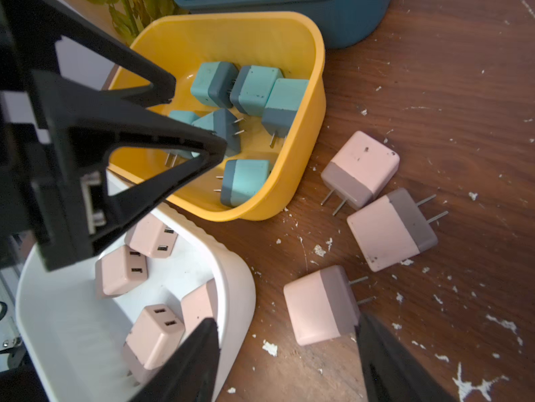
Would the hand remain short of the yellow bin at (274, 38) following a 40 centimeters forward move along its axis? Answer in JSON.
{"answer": false}

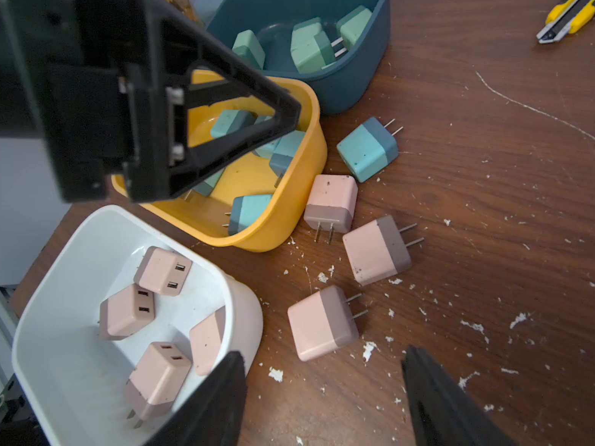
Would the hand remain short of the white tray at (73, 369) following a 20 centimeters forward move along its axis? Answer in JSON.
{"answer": false}

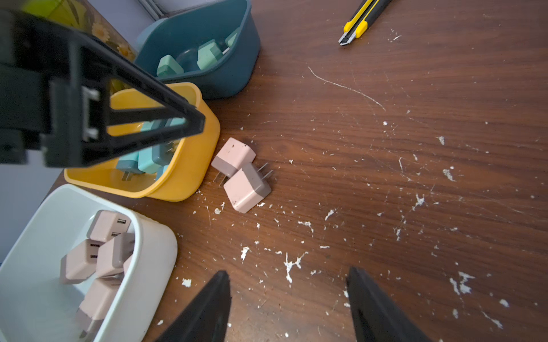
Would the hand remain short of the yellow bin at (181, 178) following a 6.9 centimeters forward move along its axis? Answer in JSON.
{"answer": true}

